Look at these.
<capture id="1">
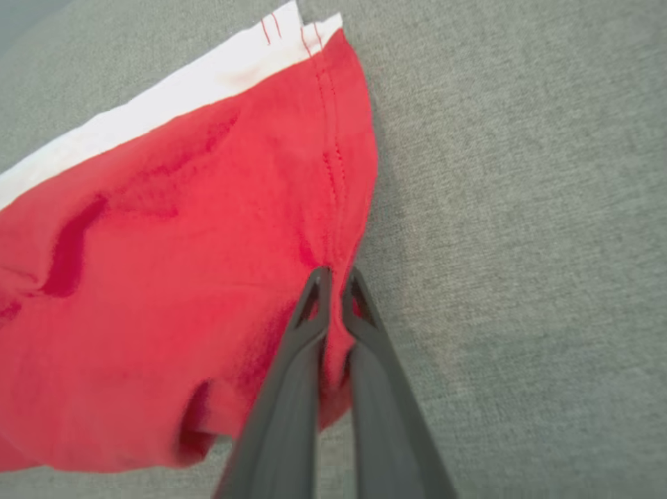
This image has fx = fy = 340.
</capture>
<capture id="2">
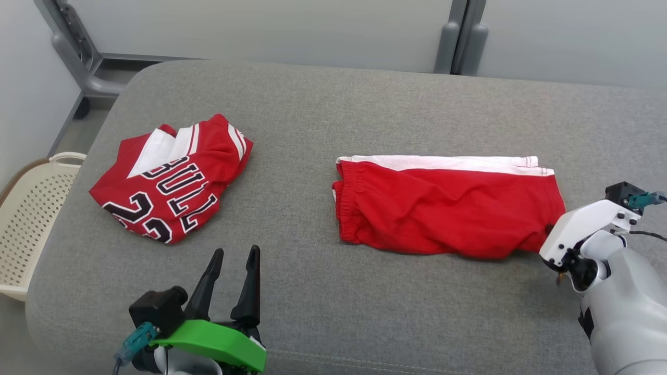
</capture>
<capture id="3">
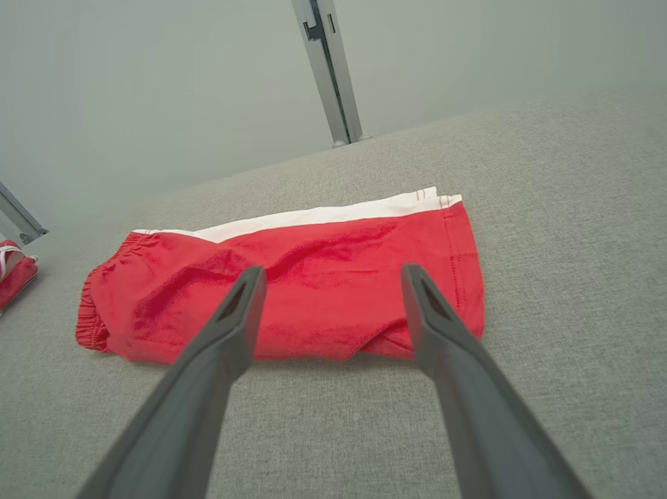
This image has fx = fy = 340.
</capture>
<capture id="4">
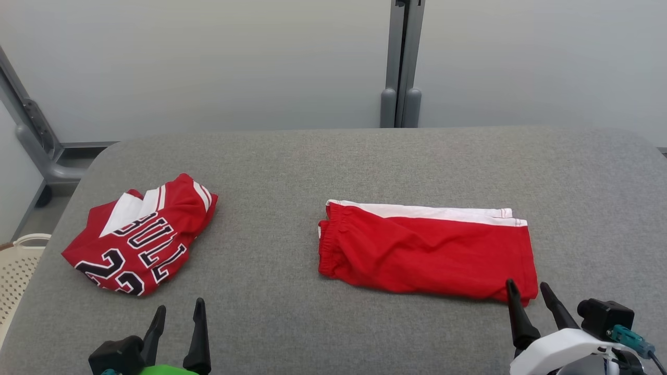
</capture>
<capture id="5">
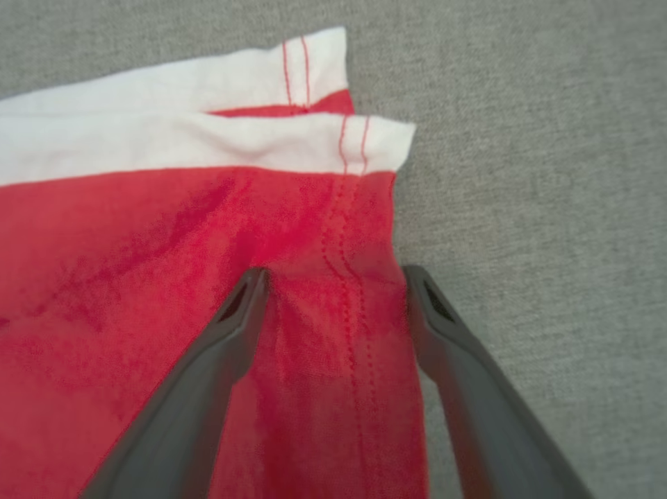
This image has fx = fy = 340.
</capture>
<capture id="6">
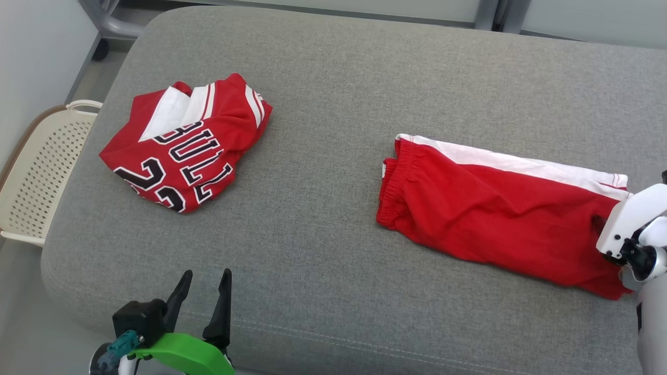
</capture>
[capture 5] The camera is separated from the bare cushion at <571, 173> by 0.099 metres.
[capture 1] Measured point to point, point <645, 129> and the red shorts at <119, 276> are 0.202 metres apart.
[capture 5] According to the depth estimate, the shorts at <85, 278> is 0.100 metres from the camera.
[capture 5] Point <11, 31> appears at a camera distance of 0.112 metres.
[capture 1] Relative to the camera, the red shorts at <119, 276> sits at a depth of 0.142 metres.
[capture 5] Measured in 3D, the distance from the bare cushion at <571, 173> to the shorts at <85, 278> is 0.147 metres.
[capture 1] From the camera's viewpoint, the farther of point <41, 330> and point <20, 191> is point <20, 191>.
